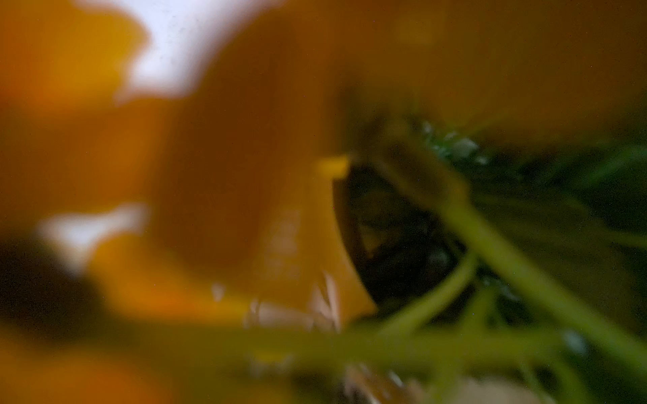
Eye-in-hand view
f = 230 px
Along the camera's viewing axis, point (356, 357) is 10.5 centimetres out.
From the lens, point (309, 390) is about 5.9 centimetres away.
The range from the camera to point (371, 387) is 10.6 centimetres.
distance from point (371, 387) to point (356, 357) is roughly 1.6 centimetres
